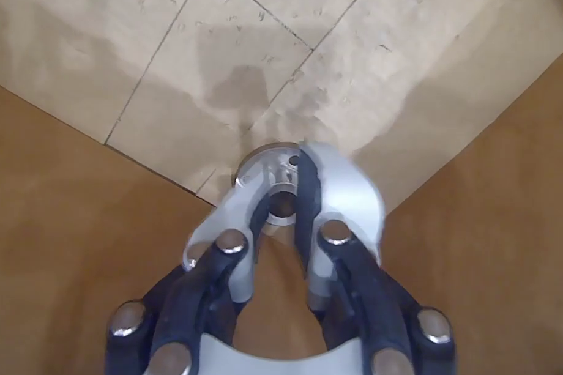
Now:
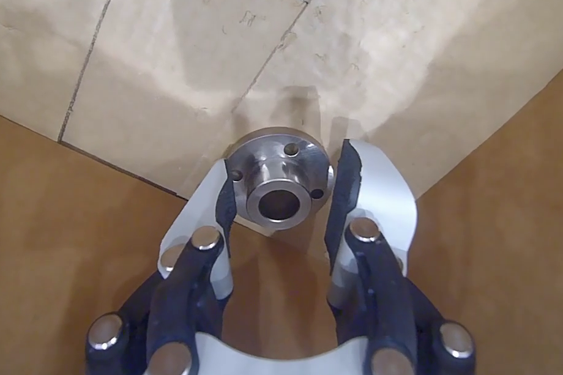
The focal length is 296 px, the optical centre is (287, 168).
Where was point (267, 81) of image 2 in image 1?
[279, 106]
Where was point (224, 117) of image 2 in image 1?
[243, 132]
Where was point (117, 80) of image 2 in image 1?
[160, 98]
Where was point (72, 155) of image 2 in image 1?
[115, 156]
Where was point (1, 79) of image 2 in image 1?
[65, 91]
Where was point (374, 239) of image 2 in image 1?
moved
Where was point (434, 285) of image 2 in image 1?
[406, 276]
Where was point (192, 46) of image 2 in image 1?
[223, 76]
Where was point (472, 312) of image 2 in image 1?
[434, 294]
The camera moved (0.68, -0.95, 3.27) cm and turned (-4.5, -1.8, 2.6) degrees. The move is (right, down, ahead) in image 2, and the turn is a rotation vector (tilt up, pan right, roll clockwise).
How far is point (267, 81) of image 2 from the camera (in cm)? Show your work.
Match in image 1: (279, 106)
Lens distortion: small
Corrected for the turn = (279, 106) rotated by (4.5, 1.8, -2.6) degrees = (285, 82)
Parallax in x = 285 - 267 = 18 px
Pixels from centre = 285 - 287 = -2 px
Depth = (focal length * move right - pixels from centre * move ahead) / parallax = (296 * 0.68 - (-2) * 3.27) / 18 = (201.28 - (-6.54)) / 18 = 207.82 / 18 = 11.5 cm
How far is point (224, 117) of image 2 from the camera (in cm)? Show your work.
Match in image 1: (243, 132)
Lens distortion: small
Corrected for the turn = (243, 132) rotated by (4.5, 1.8, -2.6) degrees = (250, 110)
Parallax in x = 250 - 224 = 26 px
Pixels from centre = 250 - 287 = -37 px
Depth = (focal length * move right - pixels from centre * move ahead) / parallax = (296 * 0.68 - (-37) * 3.27) / 26 = (201.28 - (-120.99)) / 26 = 322.27 / 26 = 12.4 cm
